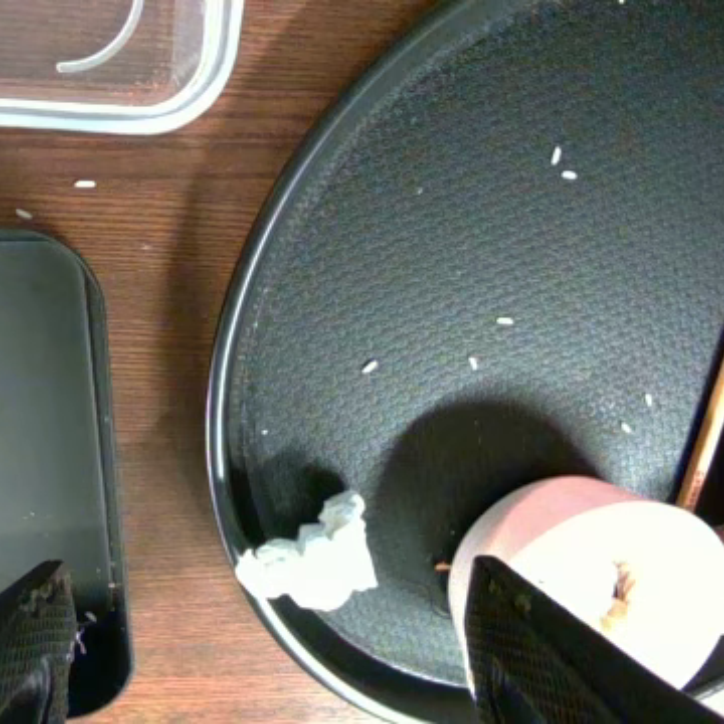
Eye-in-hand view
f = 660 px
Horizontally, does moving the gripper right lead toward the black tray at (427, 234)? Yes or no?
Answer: yes
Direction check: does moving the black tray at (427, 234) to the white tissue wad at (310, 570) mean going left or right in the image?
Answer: left
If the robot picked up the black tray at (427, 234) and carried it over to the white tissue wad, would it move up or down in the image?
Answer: down
